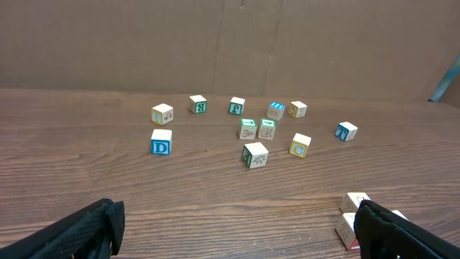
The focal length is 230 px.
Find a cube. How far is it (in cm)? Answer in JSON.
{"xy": [162, 111], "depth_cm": 44.7}
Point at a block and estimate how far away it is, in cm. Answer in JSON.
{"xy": [254, 157], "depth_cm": 37.3}
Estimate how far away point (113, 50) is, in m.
0.532
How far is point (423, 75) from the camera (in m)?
0.784
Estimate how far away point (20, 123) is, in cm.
40.3
